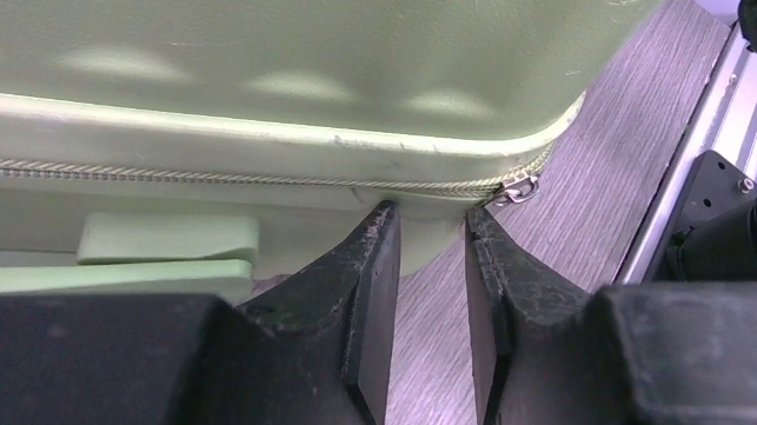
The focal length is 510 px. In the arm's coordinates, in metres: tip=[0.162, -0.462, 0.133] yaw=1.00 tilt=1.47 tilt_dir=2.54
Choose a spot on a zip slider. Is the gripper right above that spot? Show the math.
Zip slider: at (518, 188)
Going straight down, the gripper lands at: (431, 217)
Error right in the image ≈ 0.017 m
Error up in the image ≈ 0.001 m
Image right, in the arm's axes = (cos(yaw), sin(yaw)) = (cos(1.00), sin(1.00)) = (0.540, 0.841)
Image up, in the arm's axes = (-sin(yaw), cos(yaw)) = (-0.841, 0.540)
Move = error right × image right + error up × image up = 0.017 × (0.540, 0.841) + 0.001 × (-0.841, 0.540) = (0.008, 0.015) m
Goal = tip + move = (0.162, -0.462) + (0.008, 0.015) = (0.170, -0.447) m
Distance to move = √(0.008² + 0.015²) = 0.017 m
Lined up (within 0.02 m)? 0.017 < 0.02, so yes
